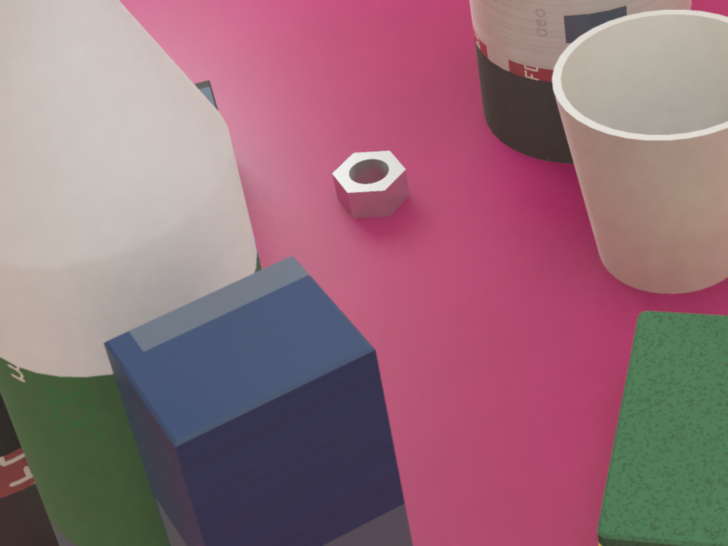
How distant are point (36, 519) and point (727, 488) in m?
0.220

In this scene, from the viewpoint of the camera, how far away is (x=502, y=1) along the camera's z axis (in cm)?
68.6

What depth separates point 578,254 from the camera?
0.679 meters

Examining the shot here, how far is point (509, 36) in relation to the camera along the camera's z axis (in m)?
0.694

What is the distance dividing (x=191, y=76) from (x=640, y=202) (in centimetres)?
26.5

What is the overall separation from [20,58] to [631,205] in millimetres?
281

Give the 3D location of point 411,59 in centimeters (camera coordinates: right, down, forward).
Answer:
(2.1, -9.5, 79.5)

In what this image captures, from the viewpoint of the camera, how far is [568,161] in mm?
722

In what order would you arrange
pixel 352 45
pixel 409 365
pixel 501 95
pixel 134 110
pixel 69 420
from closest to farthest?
pixel 134 110 < pixel 69 420 < pixel 409 365 < pixel 501 95 < pixel 352 45

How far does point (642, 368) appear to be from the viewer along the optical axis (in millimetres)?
579

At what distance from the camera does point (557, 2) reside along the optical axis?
67.2cm

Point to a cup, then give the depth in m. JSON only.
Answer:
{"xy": [652, 177], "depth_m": 0.610}

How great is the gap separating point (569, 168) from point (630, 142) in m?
0.119

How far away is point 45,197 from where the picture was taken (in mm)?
413

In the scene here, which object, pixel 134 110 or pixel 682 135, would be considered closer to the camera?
pixel 134 110

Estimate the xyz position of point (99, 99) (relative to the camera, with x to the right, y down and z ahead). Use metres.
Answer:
(-0.061, -0.040, 0.410)

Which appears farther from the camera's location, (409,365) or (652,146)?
(409,365)

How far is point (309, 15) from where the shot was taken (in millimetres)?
835
